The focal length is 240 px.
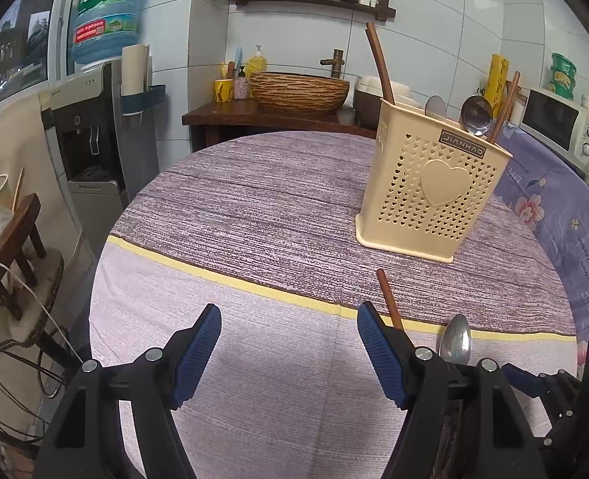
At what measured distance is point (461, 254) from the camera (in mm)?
274

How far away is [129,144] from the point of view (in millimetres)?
660

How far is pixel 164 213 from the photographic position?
0.276m

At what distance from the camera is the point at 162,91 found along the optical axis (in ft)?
2.079

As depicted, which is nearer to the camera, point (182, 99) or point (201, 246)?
point (201, 246)

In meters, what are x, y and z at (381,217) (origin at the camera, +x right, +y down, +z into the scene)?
(0.091, -0.023, 0.242)

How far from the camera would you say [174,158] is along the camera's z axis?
2.903 feet

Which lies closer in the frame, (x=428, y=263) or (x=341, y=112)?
(x=428, y=263)

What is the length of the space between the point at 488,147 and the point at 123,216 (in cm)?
42.0

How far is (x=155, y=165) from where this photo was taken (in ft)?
2.887

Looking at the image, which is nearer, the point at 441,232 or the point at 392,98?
the point at 392,98

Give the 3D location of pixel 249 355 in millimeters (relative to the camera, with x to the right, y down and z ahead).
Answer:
(-32, 84, 161)

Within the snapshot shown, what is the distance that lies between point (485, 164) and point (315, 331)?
8.73 inches

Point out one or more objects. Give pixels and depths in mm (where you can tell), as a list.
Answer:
- wooden sink counter [273,115]: 728 mm
- water dispenser [98,127]
- chopstick [388,298]: 210 mm
- small wooden stool [7,246]
- cream perforated utensil holder [428,199]: 213 mm
- yellow band [225,278]

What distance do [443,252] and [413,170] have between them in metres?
0.120

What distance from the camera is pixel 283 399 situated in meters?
0.139

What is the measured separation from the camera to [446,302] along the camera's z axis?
0.696 feet

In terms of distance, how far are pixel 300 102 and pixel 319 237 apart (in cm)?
63.8
